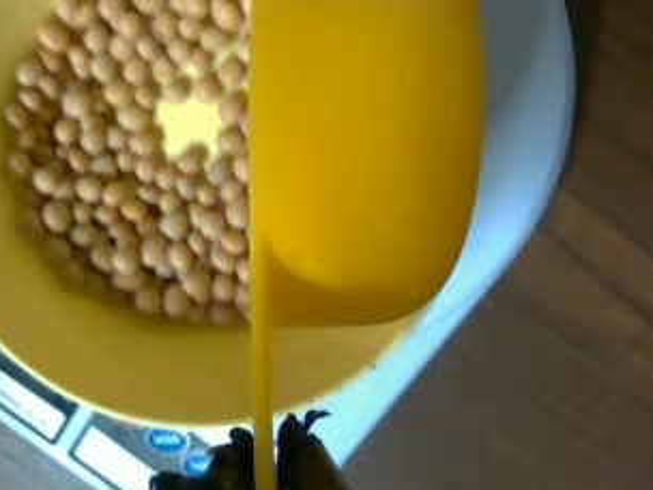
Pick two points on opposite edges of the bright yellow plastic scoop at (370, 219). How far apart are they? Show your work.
Real span ≈ 2.8 cm
Opposite edges: (252, 219), (469, 219)
Span in pixels = 469 - 252 = 217 px
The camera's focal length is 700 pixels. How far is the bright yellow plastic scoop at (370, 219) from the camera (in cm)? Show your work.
Depth = focal length × real span / span in pixels = 700 × 2.8 / 217 = 9.0 cm
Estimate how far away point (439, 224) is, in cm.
8.9
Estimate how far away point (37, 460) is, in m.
0.263
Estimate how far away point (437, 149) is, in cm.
8.6
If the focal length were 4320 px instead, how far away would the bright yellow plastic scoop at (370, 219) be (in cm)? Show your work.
Depth = focal length × real span / span in pixels = 4320 × 2.8 / 217 = 55.7 cm
